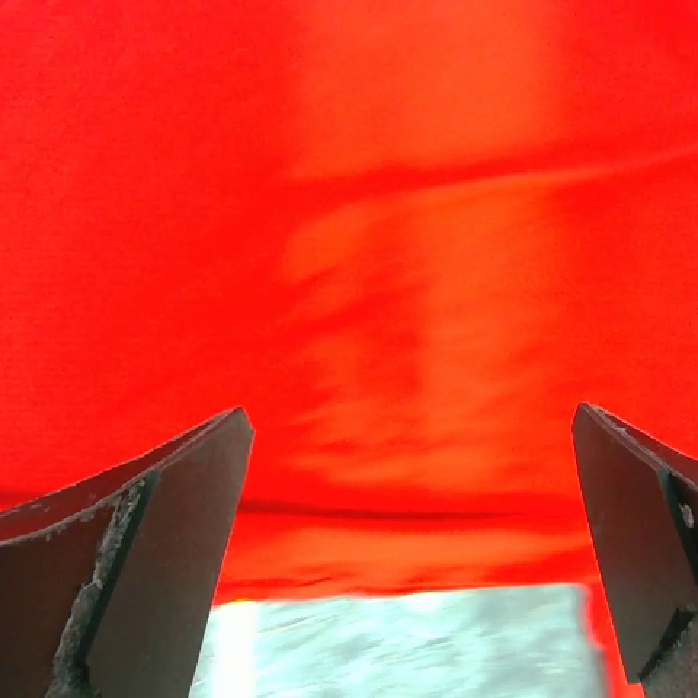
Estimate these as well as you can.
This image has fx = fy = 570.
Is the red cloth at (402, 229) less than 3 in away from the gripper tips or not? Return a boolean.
False
